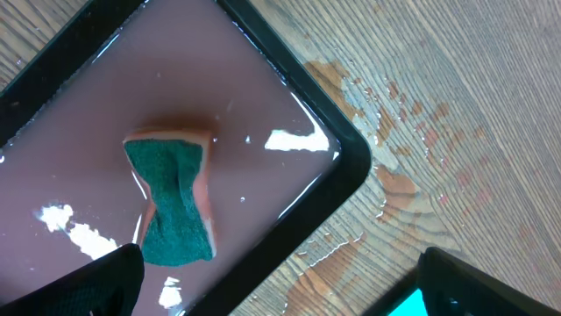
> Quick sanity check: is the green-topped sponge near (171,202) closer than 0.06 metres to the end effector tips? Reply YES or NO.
NO
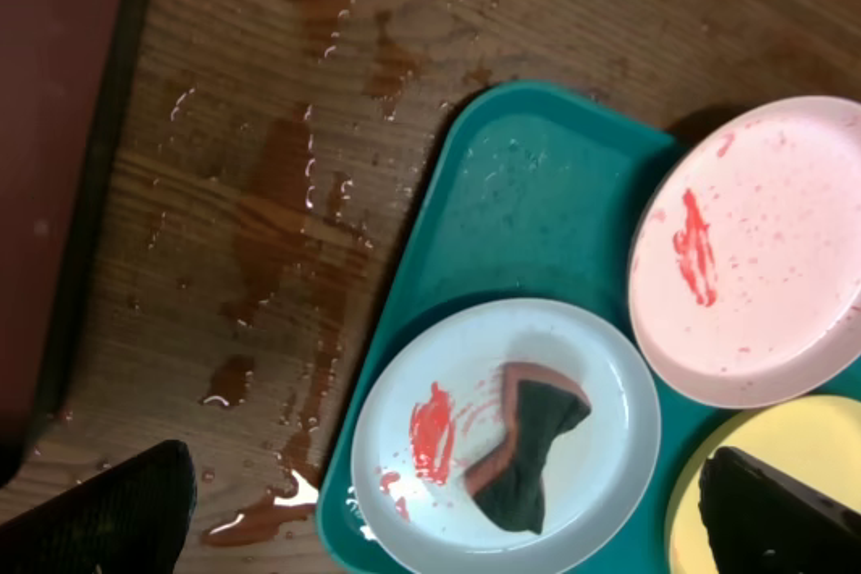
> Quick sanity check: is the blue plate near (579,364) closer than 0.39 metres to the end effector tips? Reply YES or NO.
YES
